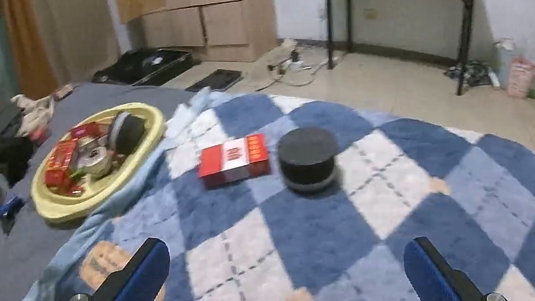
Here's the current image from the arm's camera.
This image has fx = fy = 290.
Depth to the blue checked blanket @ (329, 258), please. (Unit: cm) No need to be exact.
28 centimetres
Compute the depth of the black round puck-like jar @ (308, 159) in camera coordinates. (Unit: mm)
335 millimetres
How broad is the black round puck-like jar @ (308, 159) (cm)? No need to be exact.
7 centimetres
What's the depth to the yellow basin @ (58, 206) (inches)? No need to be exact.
14 inches
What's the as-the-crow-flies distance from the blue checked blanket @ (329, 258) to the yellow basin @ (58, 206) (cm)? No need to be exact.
42 centimetres
